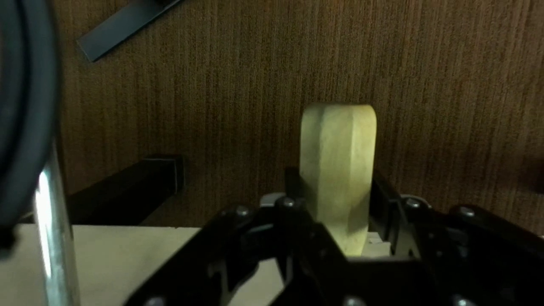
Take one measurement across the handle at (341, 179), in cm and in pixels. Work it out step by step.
Real span ≈ 3.1 cm
Endpoints: (300, 177), (371, 181)
Apparent span = √((371 − 300)² + (181 − 177)²) = 71 px
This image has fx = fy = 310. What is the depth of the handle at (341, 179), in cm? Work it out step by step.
Distance = focal length × real span ÷ apparent span = 310 × 3.1 ÷ 71 = 13.5 cm
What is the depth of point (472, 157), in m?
1.00
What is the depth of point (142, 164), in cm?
89.0
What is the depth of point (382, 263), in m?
0.10
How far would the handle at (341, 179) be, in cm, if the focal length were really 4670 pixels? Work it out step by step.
Distance = focal length × real span ÷ apparent span = 4670 × 3.1 ÷ 71 = 203.9 cm
